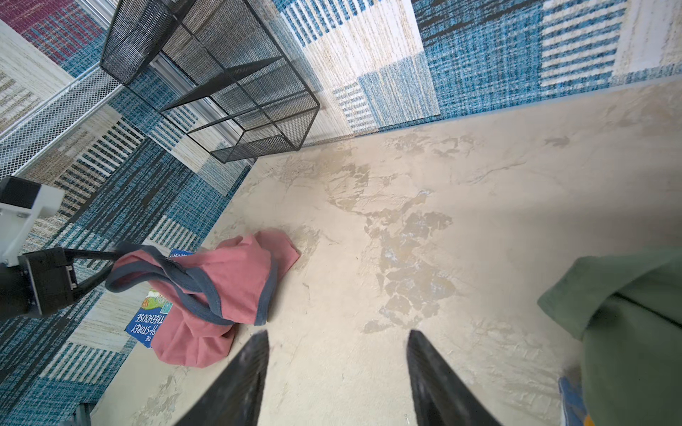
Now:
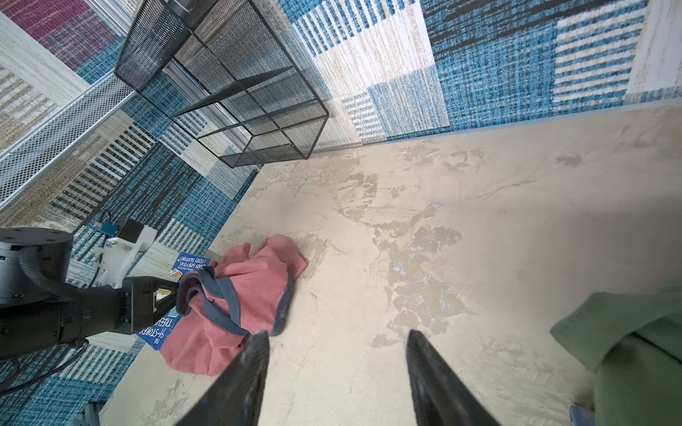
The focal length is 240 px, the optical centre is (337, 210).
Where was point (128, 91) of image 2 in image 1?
[115, 86]
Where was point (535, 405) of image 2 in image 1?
[525, 381]
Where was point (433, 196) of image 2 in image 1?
[424, 183]
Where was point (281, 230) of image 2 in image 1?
[274, 223]
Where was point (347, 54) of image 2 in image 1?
[337, 43]
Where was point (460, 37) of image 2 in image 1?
[448, 22]
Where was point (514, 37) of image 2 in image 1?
[501, 20]
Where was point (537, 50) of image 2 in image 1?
[524, 33]
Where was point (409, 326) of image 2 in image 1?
[400, 310]
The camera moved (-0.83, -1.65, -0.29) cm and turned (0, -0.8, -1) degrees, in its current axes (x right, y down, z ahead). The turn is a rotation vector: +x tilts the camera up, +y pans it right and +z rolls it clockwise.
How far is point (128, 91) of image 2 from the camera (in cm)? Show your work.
Same point in image 1: (115, 86)
Lens distortion: small, but non-square pixels can throw off triangulation
Depth by eye ≈ 57.0 cm
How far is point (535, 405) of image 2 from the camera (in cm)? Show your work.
Same point in image 1: (525, 381)
Lens distortion: small, but non-square pixels can throw off triangulation
Depth by eye ≈ 19.8 cm
